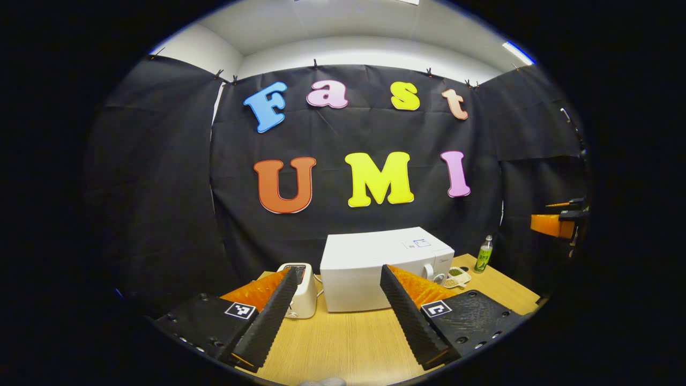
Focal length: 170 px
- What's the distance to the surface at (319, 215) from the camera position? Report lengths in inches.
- roughly 30.4 inches
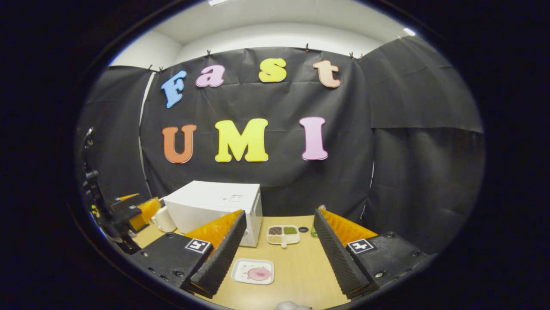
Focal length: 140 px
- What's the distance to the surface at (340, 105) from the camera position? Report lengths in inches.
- roughly 29.2 inches
